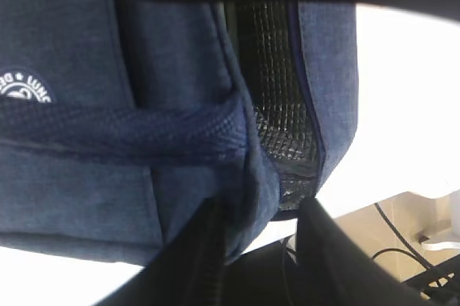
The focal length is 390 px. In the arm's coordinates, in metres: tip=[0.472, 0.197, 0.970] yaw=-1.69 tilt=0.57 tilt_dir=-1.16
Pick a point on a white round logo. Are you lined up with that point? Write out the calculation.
White round logo: pixel (20, 83)
Going straight down, the gripper lands at: (127, 140)
Error right in the picture ≈ -0.064 m
Error up in the picture ≈ 0.042 m
Picture right, in the arm's axes = (cos(yaw), sin(yaw)) = (cos(-1.69), sin(-1.69)) = (-0.119, -0.993)
Picture up, in the arm's axes = (-sin(yaw), cos(yaw)) = (0.993, -0.119)
Move = error right · picture right + error up · picture up = -0.064 · (-0.119, -0.993) + 0.042 · (0.993, -0.119) = (0.049, 0.059) m
New position = tip + move = (0.472, 0.197) + (0.049, 0.059) = (0.521, 0.256) m
Length of the move = √(0.049² + 0.059²) = 0.077 m
Lined up (within 0.02 m)? 0.077 ≥ 0.02, so no
